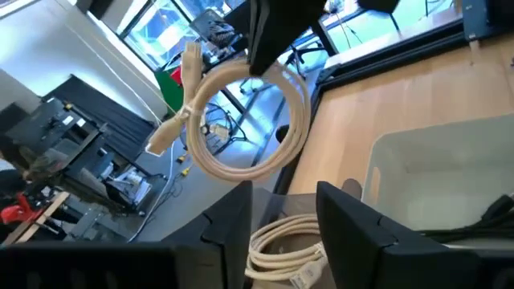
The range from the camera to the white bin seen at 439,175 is 34.4 cm.
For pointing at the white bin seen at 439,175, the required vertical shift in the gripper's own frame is down.
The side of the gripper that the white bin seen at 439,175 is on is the right.
